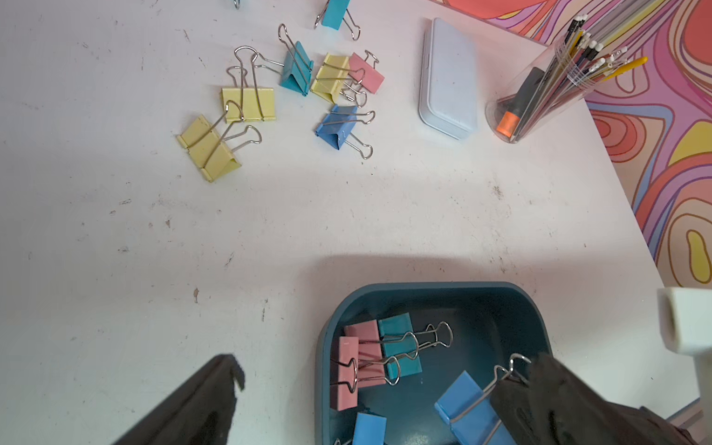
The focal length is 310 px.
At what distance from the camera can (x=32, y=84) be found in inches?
10.80

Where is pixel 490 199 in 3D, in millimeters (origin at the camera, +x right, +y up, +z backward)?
(201, 33, -447)

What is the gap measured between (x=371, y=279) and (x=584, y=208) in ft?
1.470

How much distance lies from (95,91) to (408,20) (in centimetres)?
43.9

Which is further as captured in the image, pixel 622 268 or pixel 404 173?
pixel 622 268

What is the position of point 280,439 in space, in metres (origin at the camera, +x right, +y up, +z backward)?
(-0.058, -0.161, -0.268)

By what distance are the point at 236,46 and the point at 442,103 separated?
27.1 centimetres

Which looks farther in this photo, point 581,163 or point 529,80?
point 581,163

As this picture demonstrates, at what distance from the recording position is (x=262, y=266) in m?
0.301

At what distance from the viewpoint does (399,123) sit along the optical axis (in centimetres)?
42.3

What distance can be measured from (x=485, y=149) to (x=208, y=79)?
0.390 metres

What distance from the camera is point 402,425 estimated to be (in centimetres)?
30.1

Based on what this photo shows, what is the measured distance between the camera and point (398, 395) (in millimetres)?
308

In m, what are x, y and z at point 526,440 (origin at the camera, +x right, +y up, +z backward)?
(0.099, -0.117, -0.182)

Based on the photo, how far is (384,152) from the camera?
15.66 inches

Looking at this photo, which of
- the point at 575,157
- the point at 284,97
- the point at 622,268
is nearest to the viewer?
the point at 284,97

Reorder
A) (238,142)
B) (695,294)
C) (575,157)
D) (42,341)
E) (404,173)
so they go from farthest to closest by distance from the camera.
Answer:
(575,157), (404,173), (238,142), (42,341), (695,294)

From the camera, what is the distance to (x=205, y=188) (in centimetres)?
30.2

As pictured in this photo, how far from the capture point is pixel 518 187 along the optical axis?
0.478 meters

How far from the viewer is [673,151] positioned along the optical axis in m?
0.583

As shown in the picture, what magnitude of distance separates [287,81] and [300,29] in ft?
0.319

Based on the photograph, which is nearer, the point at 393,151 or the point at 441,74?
the point at 393,151

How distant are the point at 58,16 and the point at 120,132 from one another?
122mm
